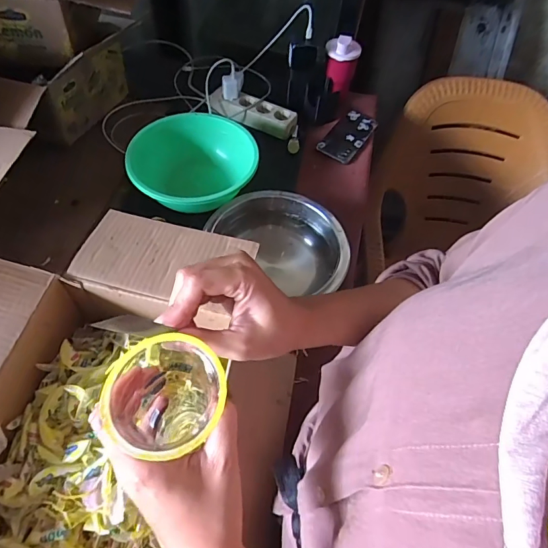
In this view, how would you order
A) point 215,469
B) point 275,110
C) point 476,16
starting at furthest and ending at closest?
point 476,16
point 275,110
point 215,469

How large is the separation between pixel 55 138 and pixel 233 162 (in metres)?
0.342

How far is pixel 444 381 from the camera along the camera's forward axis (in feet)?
0.776

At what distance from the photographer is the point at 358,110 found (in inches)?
37.17

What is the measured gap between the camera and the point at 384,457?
0.246m

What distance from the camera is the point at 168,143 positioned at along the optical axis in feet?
2.455

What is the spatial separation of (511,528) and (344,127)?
853mm

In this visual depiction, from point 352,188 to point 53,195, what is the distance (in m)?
0.572

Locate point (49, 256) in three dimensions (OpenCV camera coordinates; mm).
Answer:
(-381, -30, 683)

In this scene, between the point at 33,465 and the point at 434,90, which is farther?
the point at 434,90

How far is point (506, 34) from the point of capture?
4.579ft

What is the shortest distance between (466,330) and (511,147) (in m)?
1.113

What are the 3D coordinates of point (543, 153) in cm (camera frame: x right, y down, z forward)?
(73.4, -33.3, 113.7)

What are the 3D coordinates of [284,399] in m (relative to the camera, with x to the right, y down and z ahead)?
(0.012, 0.150, 0.517)

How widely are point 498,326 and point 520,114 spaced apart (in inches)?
44.18

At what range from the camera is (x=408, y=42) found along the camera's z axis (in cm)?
132.9

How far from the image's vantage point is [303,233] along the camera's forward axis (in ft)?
2.340

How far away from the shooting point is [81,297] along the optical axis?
538mm

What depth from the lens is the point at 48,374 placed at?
0.513m

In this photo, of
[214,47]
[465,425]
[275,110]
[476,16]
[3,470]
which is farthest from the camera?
[476,16]

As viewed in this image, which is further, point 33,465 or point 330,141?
point 330,141

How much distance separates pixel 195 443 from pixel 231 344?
62mm

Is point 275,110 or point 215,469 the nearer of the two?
point 215,469
